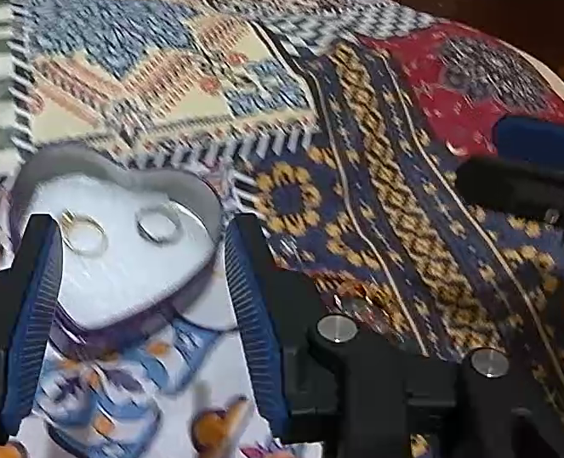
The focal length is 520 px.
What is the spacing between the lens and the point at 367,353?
3.09 inches

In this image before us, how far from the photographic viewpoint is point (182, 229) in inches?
9.60

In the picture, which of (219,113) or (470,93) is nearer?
(219,113)

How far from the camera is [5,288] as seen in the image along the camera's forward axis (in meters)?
0.087

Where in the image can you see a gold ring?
(87,233)

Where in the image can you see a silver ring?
[159, 224]

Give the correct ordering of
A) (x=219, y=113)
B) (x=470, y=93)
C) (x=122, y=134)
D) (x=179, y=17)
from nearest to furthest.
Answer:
(x=122, y=134) → (x=219, y=113) → (x=179, y=17) → (x=470, y=93)

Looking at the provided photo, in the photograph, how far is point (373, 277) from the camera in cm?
28.8

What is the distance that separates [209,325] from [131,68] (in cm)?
15.5

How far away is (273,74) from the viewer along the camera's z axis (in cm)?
31.9

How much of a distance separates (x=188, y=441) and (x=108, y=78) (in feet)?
0.660

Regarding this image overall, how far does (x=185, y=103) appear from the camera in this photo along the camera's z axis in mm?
285

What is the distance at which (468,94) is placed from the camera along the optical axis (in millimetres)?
364

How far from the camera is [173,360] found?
0.742ft

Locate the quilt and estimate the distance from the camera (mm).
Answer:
[128, 27], 298 mm

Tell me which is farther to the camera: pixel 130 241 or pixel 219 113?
pixel 219 113

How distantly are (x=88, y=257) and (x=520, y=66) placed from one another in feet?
1.223

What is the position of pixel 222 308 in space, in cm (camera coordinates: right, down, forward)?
(-2.7, 3.8, 24.8)

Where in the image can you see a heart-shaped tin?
[213, 223]

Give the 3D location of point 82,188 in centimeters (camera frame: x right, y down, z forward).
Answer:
(-9.5, -1.8, 23.8)

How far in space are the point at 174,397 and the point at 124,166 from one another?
11.2 cm
